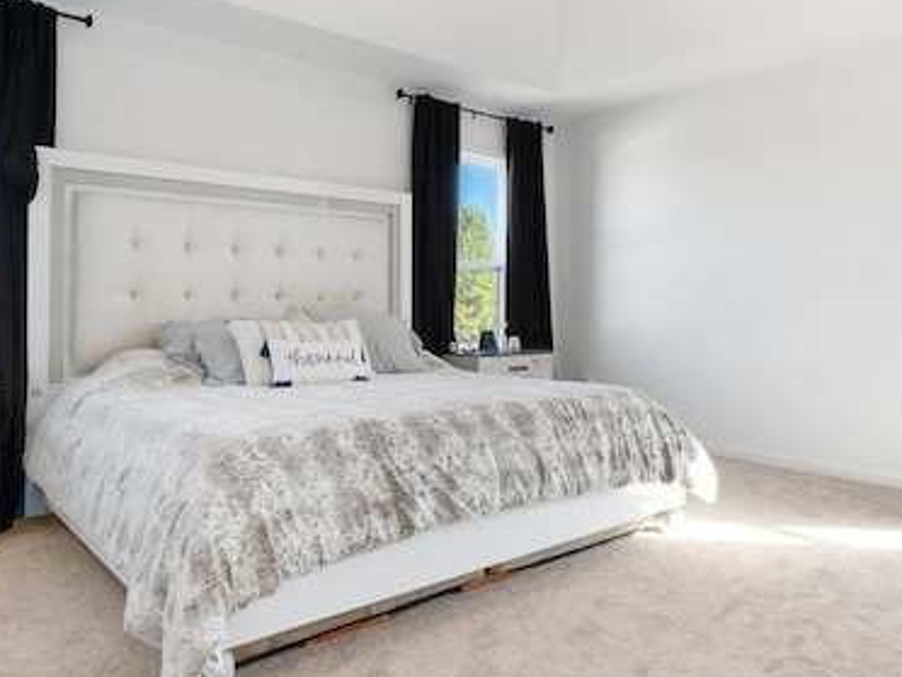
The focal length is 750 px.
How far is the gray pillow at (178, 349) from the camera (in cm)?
345.9
